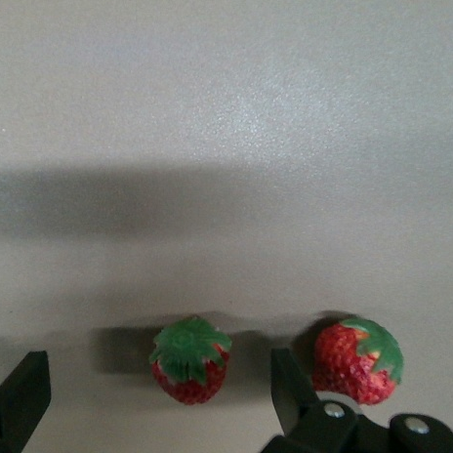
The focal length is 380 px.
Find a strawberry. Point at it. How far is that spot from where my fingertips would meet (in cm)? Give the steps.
Where the fingertips would meet: at (161, 357), depth ≈ 16.4 cm
Strawberry: at (188, 359), depth ≈ 13.9 cm
Forward = object depth − fingertip depth = 13.9 − 16.4 = -2.5 cm
Right of the fingertips ≈ 1.2 cm
Down from the fingertips ≈ -0.8 cm
Straight-line distance = √(forward² + right² + down²) = √((-2.5)² + 1.2² + (-0.8)²) = 2.9 cm
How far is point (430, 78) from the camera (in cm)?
14.3
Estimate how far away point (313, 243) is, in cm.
15.5
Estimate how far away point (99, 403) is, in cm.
16.9
